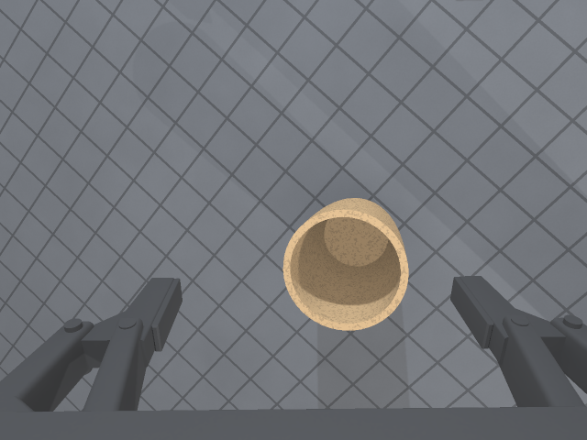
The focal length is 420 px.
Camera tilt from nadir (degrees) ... 15
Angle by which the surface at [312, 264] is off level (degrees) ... 87
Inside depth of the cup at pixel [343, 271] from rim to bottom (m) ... 0.079
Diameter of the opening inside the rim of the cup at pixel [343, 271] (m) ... 0.047
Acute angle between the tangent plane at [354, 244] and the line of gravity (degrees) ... 90
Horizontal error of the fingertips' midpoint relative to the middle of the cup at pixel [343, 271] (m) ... 0.007
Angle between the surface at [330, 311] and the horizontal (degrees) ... 90
